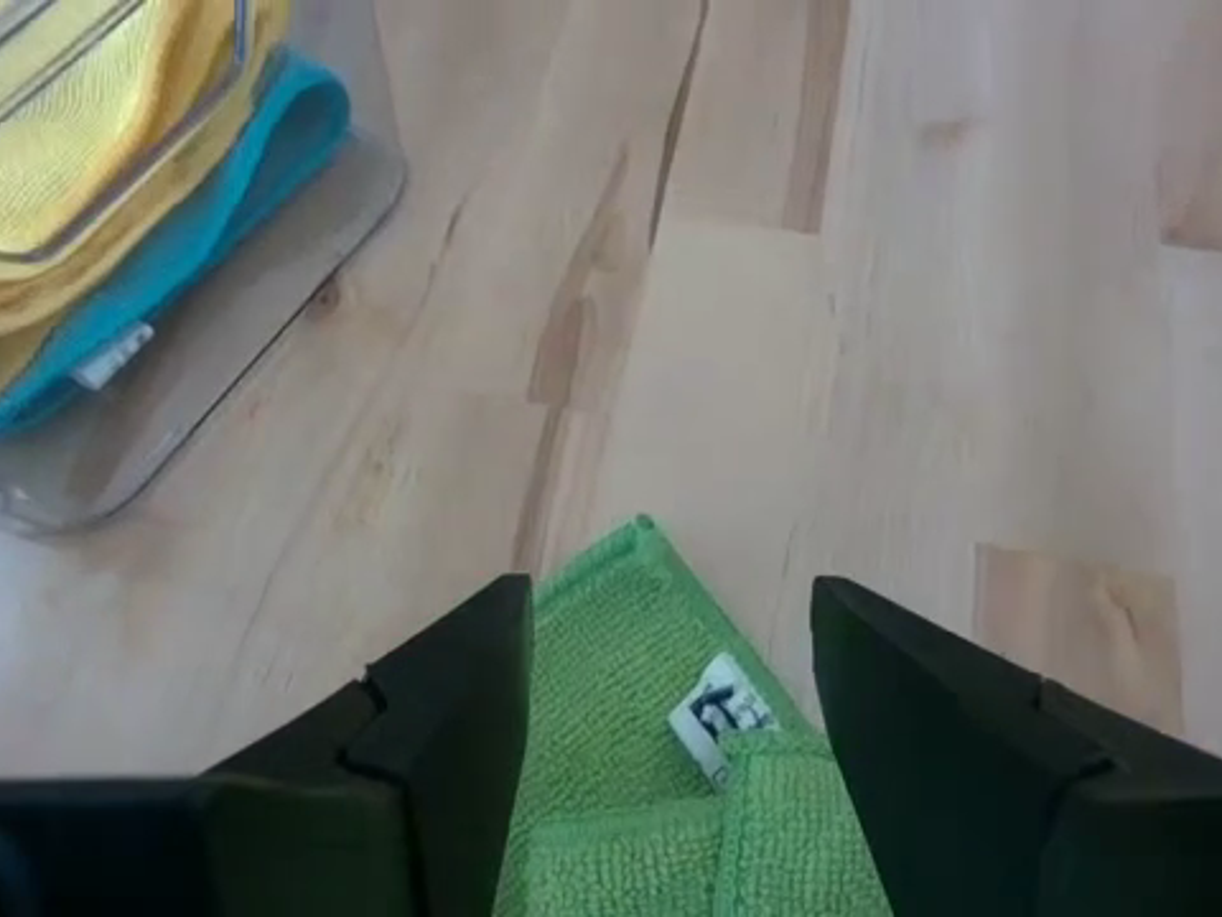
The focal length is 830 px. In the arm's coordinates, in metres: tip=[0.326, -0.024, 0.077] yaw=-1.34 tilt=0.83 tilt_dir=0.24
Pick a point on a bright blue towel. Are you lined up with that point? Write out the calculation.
Bright blue towel: pixel (159, 281)
Spot straight below the gripper: (652, 715)
Offset right in the image ≈ -0.123 m
Offset up in the image ≈ 0.104 m
Image right, in the arm's axes = (cos(yaw), sin(yaw)) = (cos(-1.34), sin(-1.34)) = (0.229, -0.973)
Image up, in the arm's axes = (-sin(yaw), cos(yaw)) = (0.973, 0.229)
Move = offset right × image right + offset up × image up = -0.123 × (0.229, -0.973) + 0.104 × (0.973, 0.229) = (0.073, 0.143) m
New position = tip + move = (0.326, -0.024) + (0.073, 0.143) = (0.399, 0.119) m
Length of the move = √(0.073² + 0.143²) = 0.161 m
Lined up (within 0.02 m)? 0.161 ≥ 0.02, so no
